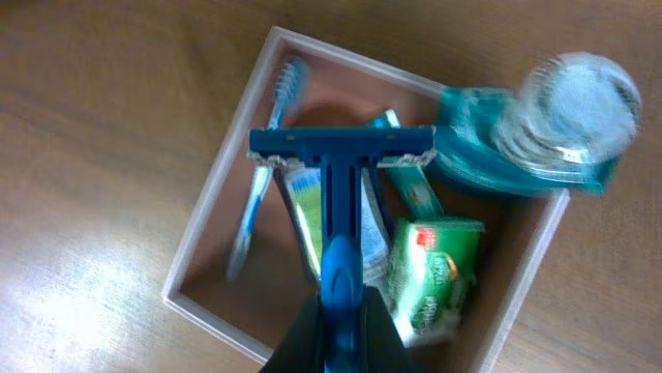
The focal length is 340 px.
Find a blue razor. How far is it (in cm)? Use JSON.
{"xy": [341, 150], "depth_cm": 8.6}
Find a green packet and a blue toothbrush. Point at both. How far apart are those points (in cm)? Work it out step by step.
Green packet: at (435, 245), depth ≈ 21.2 cm
Blue toothbrush: at (293, 79), depth ≈ 22.8 cm
Difference across the image ≈ 14.3 cm
Depth difference = 22.8 - 21.2 = 1.6 cm
Total distance = sqrt(difference across the image^2 + depth difference^2) = sqrt(14.3^2 + 1.6^2) = 14.4 cm
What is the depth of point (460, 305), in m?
0.229
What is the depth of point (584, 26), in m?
0.262
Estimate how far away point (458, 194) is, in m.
0.271
